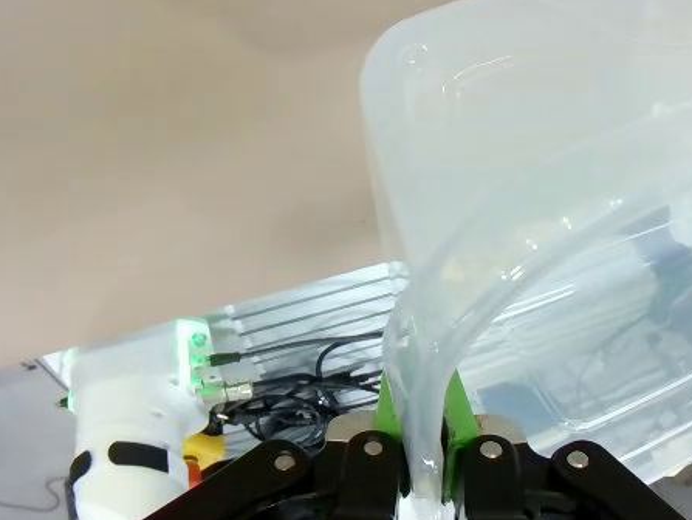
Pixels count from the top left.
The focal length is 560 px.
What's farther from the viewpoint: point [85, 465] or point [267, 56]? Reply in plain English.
Between point [85, 465] and point [267, 56], the object deeper in the scene is point [85, 465].
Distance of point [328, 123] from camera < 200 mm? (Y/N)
N
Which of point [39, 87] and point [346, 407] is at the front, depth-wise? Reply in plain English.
Between point [346, 407] and point [39, 87], the nearer to the camera turns out to be point [39, 87].
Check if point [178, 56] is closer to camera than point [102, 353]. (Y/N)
Y
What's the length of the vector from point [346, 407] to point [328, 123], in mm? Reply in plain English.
The distance from point [346, 407] to point [328, 123] is 530 mm.
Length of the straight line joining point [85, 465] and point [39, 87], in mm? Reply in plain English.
In the real scene, point [85, 465] and point [39, 87] are separated by 341 mm, point to point.
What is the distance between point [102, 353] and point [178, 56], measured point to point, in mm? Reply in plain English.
In the real scene, point [102, 353] and point [178, 56] are separated by 371 mm, point to point.
